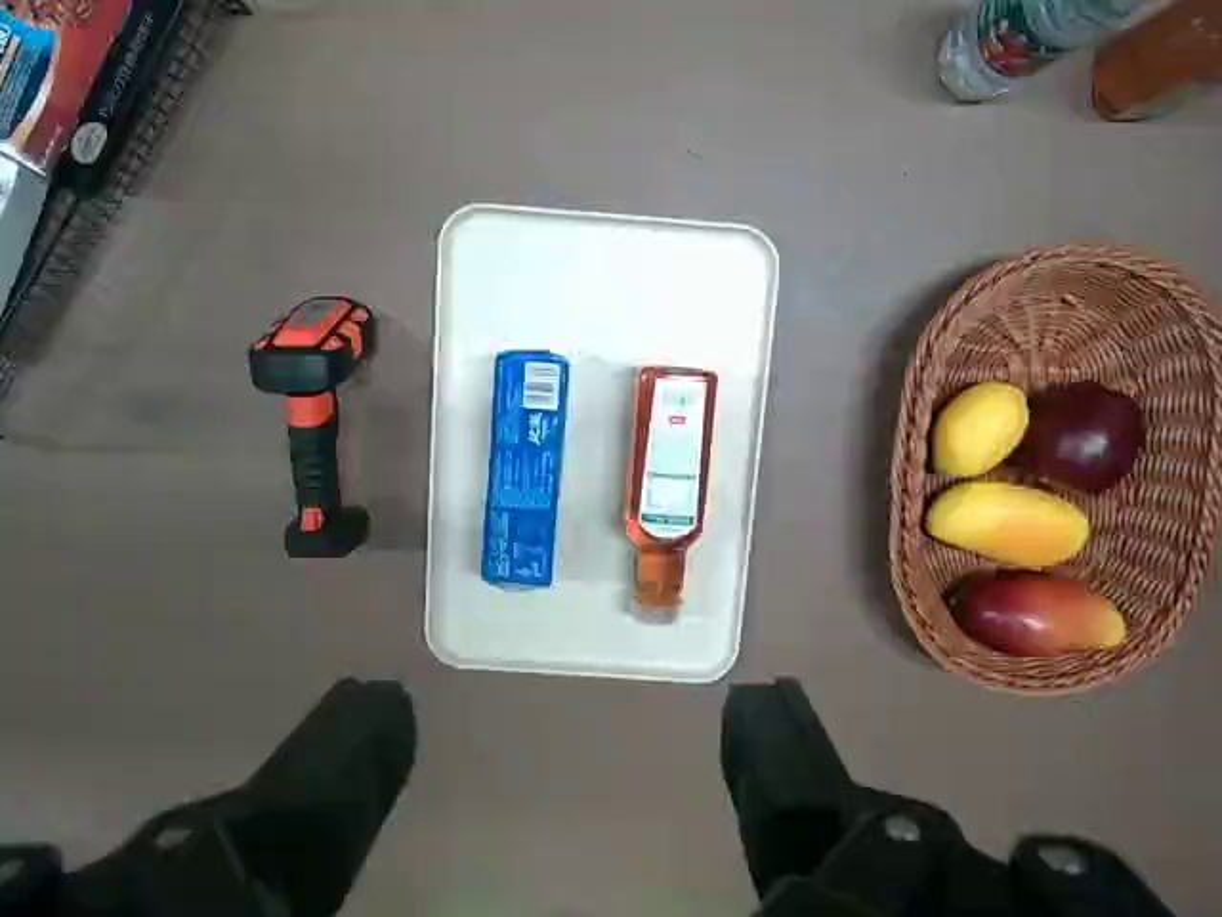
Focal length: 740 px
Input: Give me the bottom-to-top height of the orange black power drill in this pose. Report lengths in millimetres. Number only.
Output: 93
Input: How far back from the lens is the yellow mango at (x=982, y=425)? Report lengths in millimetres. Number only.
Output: 552
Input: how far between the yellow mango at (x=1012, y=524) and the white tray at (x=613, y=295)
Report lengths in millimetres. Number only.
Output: 355
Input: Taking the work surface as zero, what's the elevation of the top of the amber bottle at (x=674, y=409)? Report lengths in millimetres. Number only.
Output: 64
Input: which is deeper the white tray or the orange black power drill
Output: white tray
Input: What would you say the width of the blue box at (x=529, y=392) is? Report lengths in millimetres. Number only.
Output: 52
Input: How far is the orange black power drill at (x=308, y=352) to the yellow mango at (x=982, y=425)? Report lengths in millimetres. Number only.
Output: 488
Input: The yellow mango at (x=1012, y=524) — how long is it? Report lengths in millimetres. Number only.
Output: 126
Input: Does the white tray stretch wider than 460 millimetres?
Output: no
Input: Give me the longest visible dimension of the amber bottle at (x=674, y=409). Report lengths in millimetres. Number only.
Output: 185
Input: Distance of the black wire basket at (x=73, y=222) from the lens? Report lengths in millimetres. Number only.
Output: 568
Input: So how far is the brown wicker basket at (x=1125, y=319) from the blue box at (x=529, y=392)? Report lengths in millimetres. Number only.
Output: 467
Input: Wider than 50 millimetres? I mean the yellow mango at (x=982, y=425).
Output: yes
